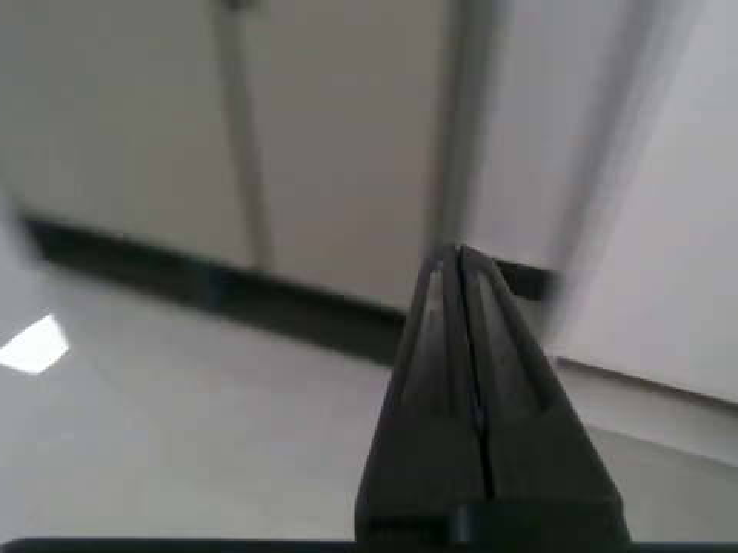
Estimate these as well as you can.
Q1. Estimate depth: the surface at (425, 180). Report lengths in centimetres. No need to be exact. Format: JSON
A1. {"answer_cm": 46}

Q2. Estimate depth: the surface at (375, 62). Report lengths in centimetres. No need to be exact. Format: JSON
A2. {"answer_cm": 40}

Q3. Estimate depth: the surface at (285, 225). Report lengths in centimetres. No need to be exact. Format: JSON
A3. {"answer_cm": 56}

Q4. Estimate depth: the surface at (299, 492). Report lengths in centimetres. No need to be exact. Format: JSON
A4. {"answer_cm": 52}

